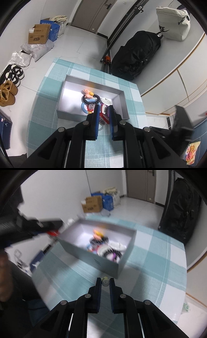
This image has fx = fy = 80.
[request] So how far away from us is the red trinket near (103, 117) in this picture in inches? Tell me briefly.
[reply] The depth of the red trinket near (103, 117) is 4.5 in.
[request] Please determine how far apart pixel (140, 87) and the red trinket near (103, 117) are. I need it in inches. Use a full sentence.
[reply] Measured in 3D, the distance from pixel (140, 87) to the red trinket near (103, 117) is 19.3 in.
[request] Which of pixel (126, 113) and pixel (121, 30) is the camera farther from? Use a full sentence.
[reply] Between pixel (126, 113) and pixel (121, 30), the greater distance from the camera belongs to pixel (121, 30).
[request] What distance is pixel (107, 101) from the camera at in inches? Tell me briefly.
[reply] The depth of pixel (107, 101) is 10.7 in.
[request] Next: depth of pixel (138, 43) minus depth of pixel (59, 135). I need it in inches. Use a full sentence.
[reply] The front-to-back separation from pixel (59, 135) back to pixel (138, 43) is 14.3 in.
[request] Tell me the distance from the camera to pixel (136, 125). I need it in inches. Use a full sentence.
[reply] In this image, the depth of pixel (136, 125) is roughly 10.6 in.
[request] Tell me the distance between pixel (59, 135) and pixel (126, 113). I need it in inches. Use a full sentence.
[reply] The vector from pixel (59, 135) to pixel (126, 113) has a length of 7.5 in.
[request] What distance is pixel (140, 87) from the camera at in inches? Tell me briefly.
[reply] Looking through the camera, pixel (140, 87) is about 20.5 in away.
